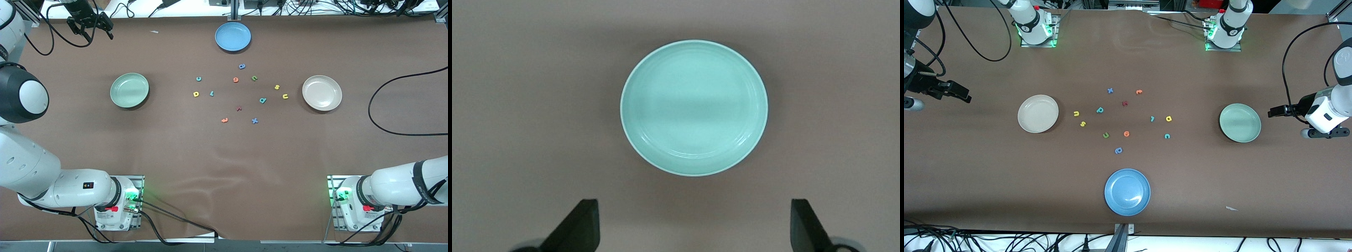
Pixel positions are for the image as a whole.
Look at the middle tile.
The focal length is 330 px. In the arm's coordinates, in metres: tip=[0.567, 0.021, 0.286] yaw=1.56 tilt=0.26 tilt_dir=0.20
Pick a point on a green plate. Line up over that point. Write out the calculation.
Green plate: pixel (693, 108)
Spot straight below the gripper: (695, 57)
Error right in the image ≈ -0.005 m
Error up in the image ≈ -0.074 m
Image right, in the arm's axes = (cos(yaw), sin(yaw)) = (cos(1.56), sin(1.56)) = (0.011, 1.000)
Image up, in the arm's axes = (-sin(yaw), cos(yaw)) = (-1.000, 0.011)
Move = error right * image right + error up * image up = -0.005 * (0.011, 1.000) + (-0.074) * (-1.000, 0.011) = (0.074, -0.006) m
Goal = tip + move = (0.567, 0.021) + (0.074, -0.006) = (0.641, 0.015) m
Distance to move = sqrt(0.074^2 + (-0.006)^2) = 0.074 m
Lined up before the move (within 0.02 m)? 0.074 >= 0.02, so no
